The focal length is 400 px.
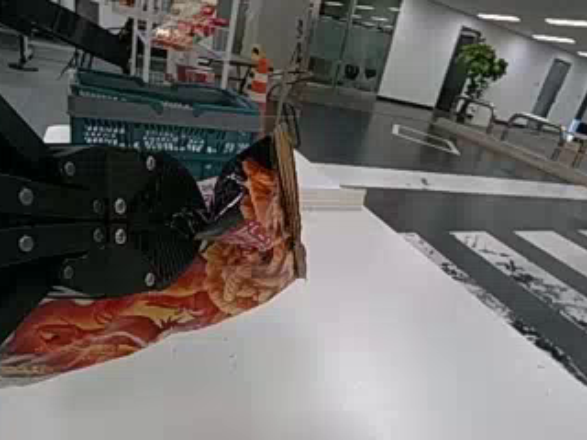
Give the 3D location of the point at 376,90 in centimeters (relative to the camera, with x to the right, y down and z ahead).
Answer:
(184.6, -285.6, 865.9)

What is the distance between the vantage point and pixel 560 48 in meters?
8.244

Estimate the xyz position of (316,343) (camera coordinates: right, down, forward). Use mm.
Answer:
(26, 136, 436)

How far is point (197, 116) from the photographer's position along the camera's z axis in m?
0.669

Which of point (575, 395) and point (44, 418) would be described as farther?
point (575, 395)

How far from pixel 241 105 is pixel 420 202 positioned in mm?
2836

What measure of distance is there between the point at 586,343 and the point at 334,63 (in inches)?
299.51

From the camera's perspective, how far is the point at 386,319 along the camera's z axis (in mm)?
496

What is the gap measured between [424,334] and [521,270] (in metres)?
2.422

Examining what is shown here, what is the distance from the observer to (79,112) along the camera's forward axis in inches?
24.00

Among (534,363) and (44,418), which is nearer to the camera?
(44,418)

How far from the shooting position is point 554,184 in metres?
5.306

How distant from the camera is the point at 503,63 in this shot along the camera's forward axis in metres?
7.574

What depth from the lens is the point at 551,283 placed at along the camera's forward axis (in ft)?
7.903

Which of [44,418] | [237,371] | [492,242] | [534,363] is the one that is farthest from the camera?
[492,242]

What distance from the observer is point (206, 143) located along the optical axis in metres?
0.707

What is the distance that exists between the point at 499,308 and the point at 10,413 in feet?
7.127

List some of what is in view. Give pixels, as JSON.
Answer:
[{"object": "crumpled orange-red snack bag", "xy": [232, 275]}]
